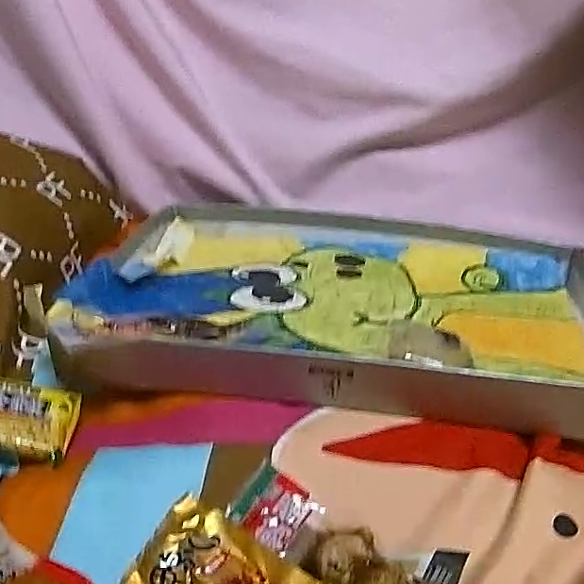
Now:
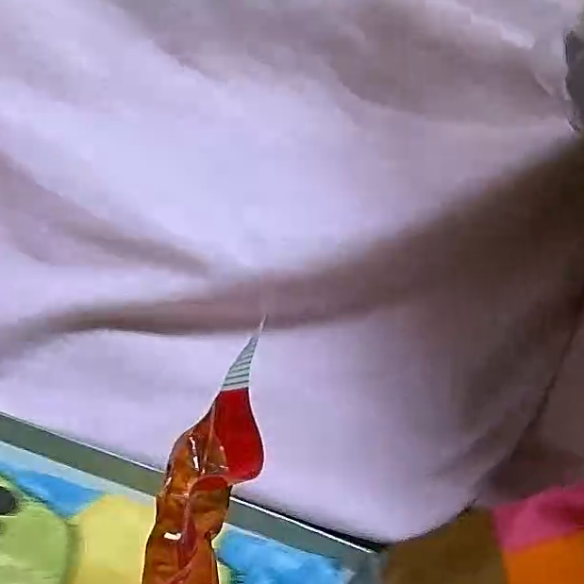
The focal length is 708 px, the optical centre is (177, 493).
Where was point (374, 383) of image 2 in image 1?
[543, 154]
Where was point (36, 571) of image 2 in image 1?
[394, 286]
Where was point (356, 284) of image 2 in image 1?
[514, 94]
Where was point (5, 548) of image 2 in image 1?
[369, 280]
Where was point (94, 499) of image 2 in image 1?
[404, 248]
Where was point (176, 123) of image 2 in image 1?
[373, 17]
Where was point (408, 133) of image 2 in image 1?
out of view
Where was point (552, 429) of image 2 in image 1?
out of view
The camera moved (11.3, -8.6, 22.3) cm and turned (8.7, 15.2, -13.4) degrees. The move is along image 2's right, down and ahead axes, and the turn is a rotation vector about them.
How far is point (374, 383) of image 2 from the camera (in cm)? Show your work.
In image 1: (543, 154)
Lens distortion: too large to triangulate
Estimated depth ~ 41.2 cm
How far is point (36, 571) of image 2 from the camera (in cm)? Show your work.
In image 1: (394, 286)
Lens distortion: too large to triangulate
Estimated depth ~ 31.8 cm
